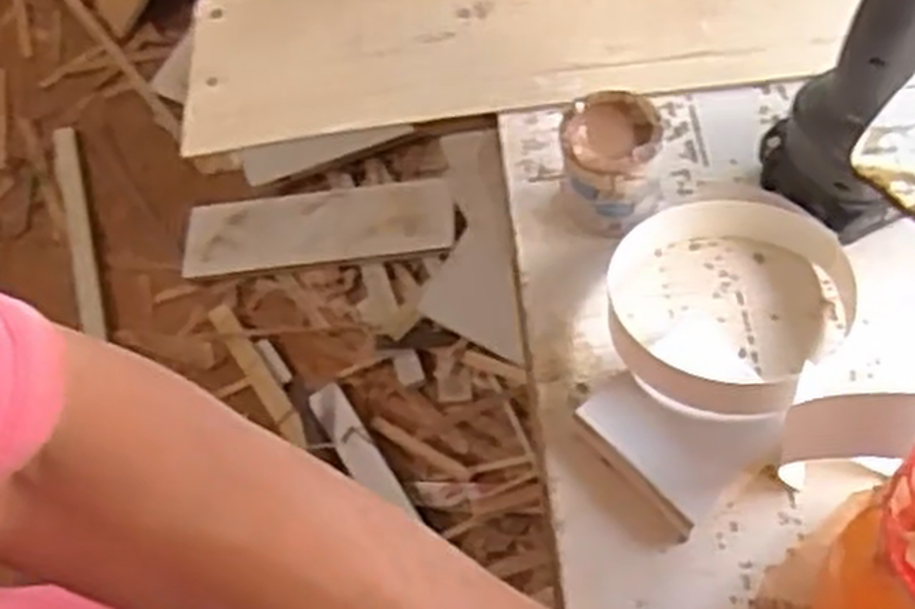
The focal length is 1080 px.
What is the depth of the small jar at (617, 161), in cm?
57.4
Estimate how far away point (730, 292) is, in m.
0.523
